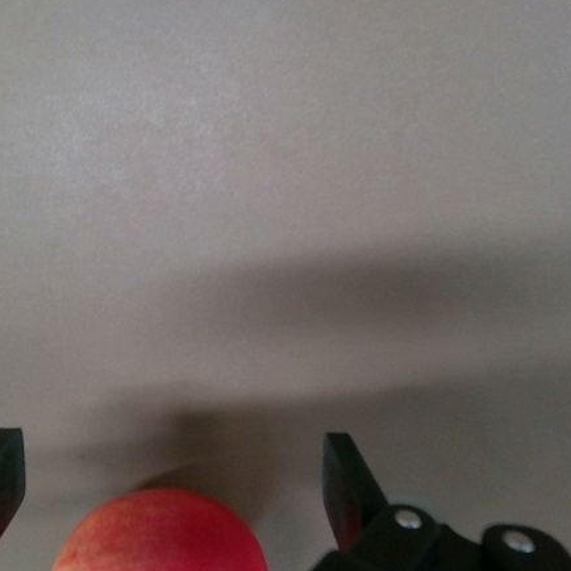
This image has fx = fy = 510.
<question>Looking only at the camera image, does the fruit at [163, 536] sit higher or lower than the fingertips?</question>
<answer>In the camera image, the fruit at [163, 536] appears lower than the fingertips.</answer>
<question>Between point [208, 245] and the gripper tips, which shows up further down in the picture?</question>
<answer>The gripper tips are further down in the picture.</answer>
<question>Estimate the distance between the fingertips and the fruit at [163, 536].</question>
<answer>Distance is 1.2 in.</answer>
